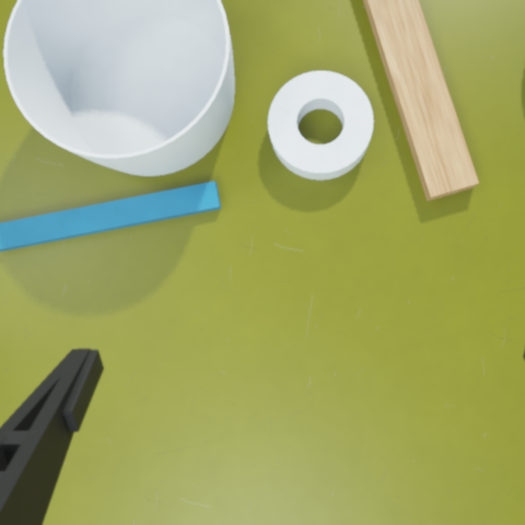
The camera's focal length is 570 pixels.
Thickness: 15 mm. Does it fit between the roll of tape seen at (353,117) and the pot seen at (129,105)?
yes
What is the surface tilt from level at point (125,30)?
~0 degrees
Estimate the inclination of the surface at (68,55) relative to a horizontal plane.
~82 degrees
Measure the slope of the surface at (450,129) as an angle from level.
~0 degrees
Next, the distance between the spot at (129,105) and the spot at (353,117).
~158 mm
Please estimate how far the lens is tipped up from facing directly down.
~8 degrees
